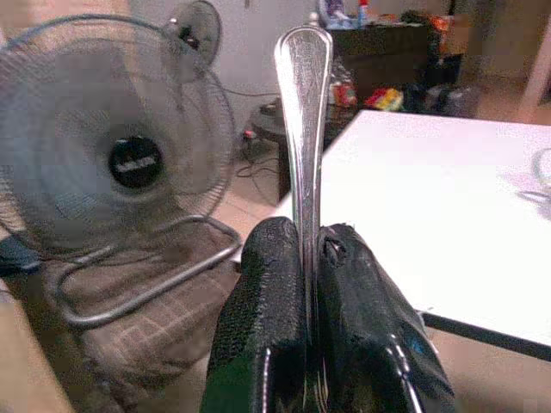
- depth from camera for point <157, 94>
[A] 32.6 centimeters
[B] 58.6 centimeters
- B
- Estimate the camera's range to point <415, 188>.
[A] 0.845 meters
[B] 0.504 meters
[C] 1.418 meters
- B
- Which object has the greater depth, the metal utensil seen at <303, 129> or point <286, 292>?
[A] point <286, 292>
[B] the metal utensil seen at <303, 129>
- B
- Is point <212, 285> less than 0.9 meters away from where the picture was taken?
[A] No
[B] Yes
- B
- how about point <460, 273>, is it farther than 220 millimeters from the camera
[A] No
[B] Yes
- B
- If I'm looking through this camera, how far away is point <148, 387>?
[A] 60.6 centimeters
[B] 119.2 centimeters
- A
